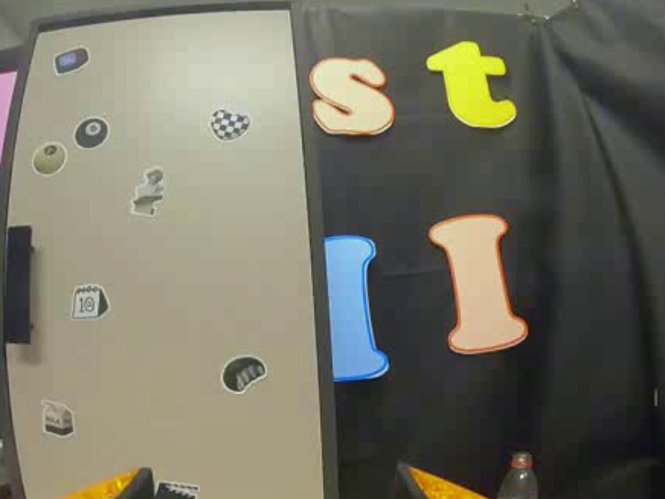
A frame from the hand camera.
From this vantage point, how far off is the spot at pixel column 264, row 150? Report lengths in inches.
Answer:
21.6
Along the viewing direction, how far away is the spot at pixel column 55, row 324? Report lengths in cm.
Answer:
48.0
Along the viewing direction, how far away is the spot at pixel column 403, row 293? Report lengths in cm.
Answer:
104.1
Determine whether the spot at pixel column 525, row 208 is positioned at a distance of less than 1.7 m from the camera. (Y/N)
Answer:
Y
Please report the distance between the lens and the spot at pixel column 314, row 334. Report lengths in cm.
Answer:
51.8
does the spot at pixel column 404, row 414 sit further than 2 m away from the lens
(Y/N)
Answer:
N
